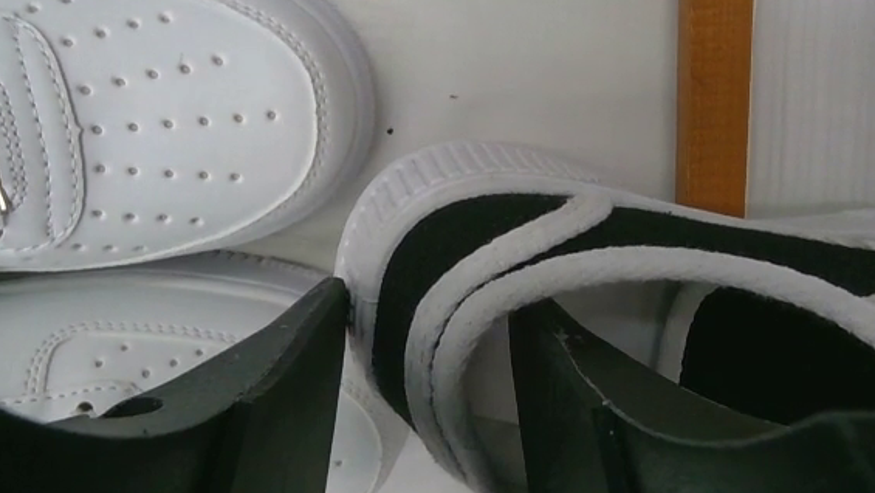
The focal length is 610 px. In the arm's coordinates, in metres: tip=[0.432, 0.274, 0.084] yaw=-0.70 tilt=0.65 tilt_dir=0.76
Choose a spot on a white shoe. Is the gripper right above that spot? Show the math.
White shoe: at (48, 349)
Where the gripper would land: (427, 290)
Gap right in the picture ≈ -0.098 m
Gap up in the picture ≈ -0.019 m
Picture right, in the arm's axes = (cos(yaw), sin(yaw)) = (cos(-0.70), sin(-0.70)) = (0.765, -0.644)
Picture up, in the arm's axes = (-sin(yaw), cos(yaw)) = (0.644, 0.765)
Move = gap right × picture right + gap up × picture up = -0.098 × (0.765, -0.644) + (-0.019) × (0.644, 0.765) = (-0.087, 0.049) m
Goal = tip + move = (0.432, 0.274) + (-0.087, 0.049) = (0.345, 0.323) m
Length of the move = √((-0.087)² + 0.049²) = 0.100 m
Lined up (within 0.02 m)? 0.100 ≥ 0.02, so no
